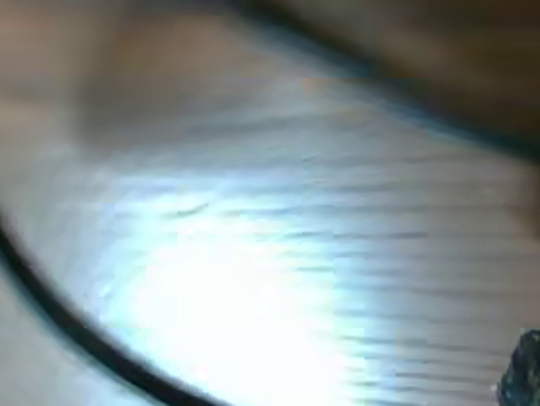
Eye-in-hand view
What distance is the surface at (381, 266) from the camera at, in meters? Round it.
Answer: The depth is 0.13 meters.
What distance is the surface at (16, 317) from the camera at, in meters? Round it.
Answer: The depth is 0.15 meters.
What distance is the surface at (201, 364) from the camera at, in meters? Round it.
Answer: The depth is 0.15 meters.
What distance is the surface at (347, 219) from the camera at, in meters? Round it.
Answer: The depth is 0.13 meters.
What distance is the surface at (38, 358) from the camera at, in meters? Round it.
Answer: The depth is 0.15 meters.
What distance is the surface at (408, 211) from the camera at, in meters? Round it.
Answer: The depth is 0.13 meters.
